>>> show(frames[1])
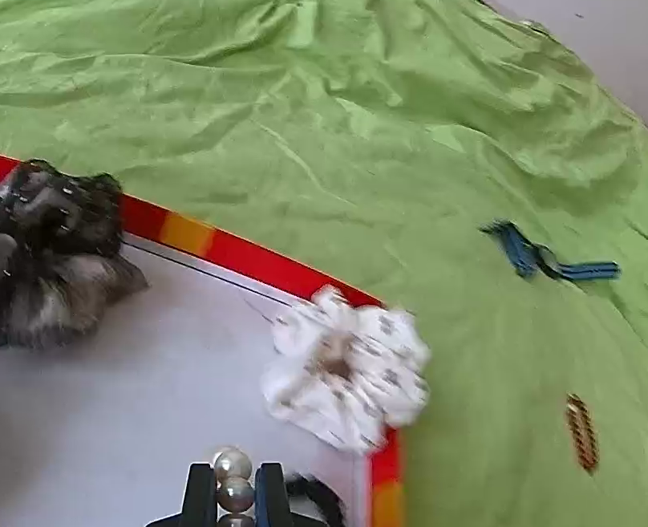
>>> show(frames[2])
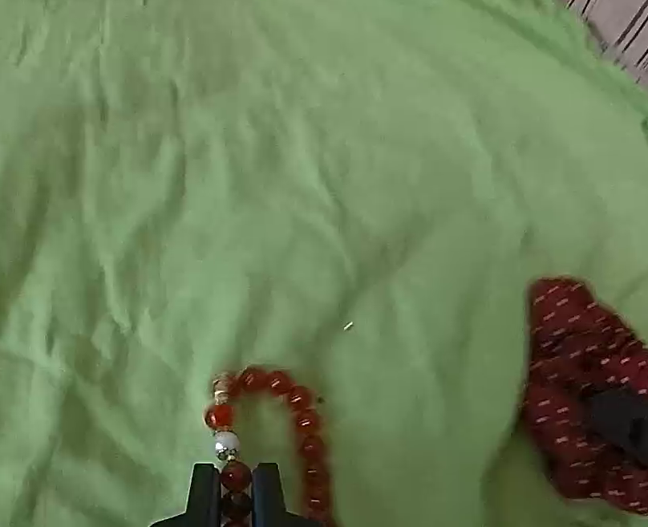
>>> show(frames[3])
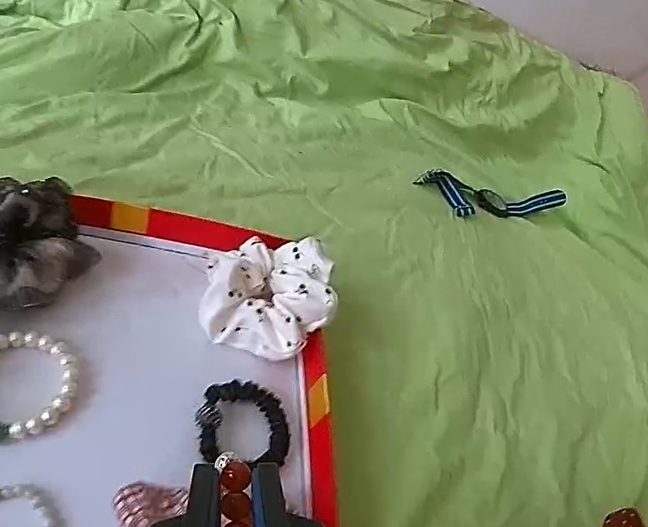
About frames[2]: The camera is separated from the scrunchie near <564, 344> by 173 mm.
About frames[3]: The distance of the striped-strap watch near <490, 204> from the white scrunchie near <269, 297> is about 383 mm.
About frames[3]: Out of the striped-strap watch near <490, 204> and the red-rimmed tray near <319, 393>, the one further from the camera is the striped-strap watch.
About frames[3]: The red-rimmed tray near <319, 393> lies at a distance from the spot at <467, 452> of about 115 mm.
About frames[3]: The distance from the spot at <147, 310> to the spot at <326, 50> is 429 mm.
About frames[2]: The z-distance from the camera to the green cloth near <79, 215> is 155 mm.
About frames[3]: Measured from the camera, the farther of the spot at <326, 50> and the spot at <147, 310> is the spot at <326, 50>.
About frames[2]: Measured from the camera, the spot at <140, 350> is 135 mm away.
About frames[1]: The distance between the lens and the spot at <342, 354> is 235 mm.
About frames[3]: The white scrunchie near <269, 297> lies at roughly 287 mm from the camera.
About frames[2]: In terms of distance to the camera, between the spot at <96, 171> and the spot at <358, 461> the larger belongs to the spot at <96, 171>.
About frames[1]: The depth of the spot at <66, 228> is 195 mm.
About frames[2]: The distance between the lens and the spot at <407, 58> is 318 mm.
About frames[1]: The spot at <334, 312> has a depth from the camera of 254 mm.
